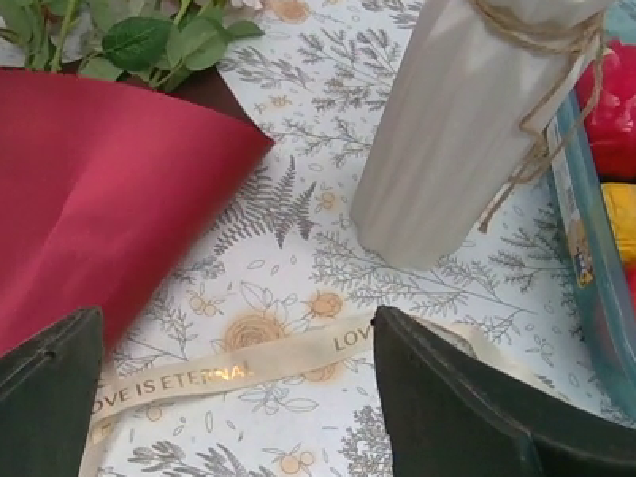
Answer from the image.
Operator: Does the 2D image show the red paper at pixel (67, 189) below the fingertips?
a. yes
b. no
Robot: b
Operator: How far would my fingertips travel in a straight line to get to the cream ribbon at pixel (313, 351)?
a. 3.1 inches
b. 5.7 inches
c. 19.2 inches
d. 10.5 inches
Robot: d
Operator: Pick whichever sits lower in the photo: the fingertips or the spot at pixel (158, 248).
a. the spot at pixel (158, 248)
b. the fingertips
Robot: b
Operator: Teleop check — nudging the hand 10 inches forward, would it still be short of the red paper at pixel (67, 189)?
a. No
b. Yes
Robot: a
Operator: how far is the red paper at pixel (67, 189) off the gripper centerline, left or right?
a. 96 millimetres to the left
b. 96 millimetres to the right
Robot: a
